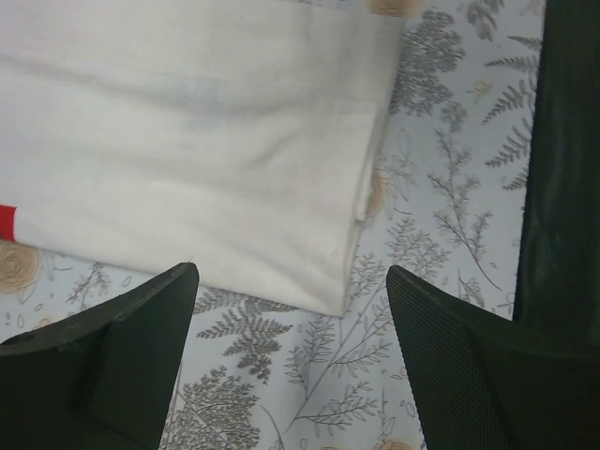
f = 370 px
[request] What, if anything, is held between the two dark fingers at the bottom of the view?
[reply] Nothing appears to be held between the fingers.
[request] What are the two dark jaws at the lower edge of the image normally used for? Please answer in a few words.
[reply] Grasping and holding objects
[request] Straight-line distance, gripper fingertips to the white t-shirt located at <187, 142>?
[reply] Distance is 14.9cm.
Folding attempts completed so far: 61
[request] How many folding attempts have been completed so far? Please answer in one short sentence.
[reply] A total of 61 folding attempts have been completed so far.
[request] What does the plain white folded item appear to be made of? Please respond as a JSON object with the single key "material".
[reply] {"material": "fabric"}
